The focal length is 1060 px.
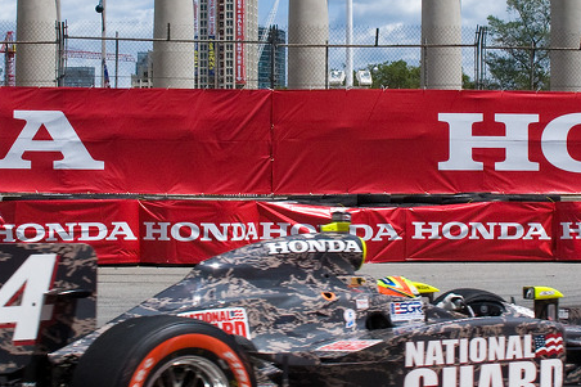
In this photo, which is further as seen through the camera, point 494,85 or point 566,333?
point 494,85

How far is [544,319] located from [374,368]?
184cm

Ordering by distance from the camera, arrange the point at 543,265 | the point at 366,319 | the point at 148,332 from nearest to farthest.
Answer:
the point at 148,332 → the point at 366,319 → the point at 543,265

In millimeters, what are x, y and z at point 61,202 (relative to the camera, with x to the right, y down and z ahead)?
(-3719, 146, 17336)

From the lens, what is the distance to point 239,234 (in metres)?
17.2

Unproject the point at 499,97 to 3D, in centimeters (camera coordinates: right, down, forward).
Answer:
(366, -169, 1858)

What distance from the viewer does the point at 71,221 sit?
683 inches

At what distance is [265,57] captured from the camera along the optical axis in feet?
76.6

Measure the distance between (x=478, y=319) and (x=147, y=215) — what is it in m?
11.4

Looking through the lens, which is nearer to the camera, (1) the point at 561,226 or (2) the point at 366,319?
(2) the point at 366,319

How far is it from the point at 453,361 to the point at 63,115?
13.0 metres

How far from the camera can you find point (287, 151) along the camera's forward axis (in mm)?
18381

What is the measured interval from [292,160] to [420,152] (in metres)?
2.25

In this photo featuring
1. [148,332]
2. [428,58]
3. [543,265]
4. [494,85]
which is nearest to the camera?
[148,332]

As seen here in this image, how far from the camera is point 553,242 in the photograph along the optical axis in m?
17.9

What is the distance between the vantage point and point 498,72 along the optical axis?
138ft

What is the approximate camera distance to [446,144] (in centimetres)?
1852

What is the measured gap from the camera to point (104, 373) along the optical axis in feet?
16.6

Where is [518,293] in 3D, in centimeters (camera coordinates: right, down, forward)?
(295, 130, 1372)

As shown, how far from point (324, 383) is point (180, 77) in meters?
23.0

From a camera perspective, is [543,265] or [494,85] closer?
[543,265]

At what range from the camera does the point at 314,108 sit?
60.5ft

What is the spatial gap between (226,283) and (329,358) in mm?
943
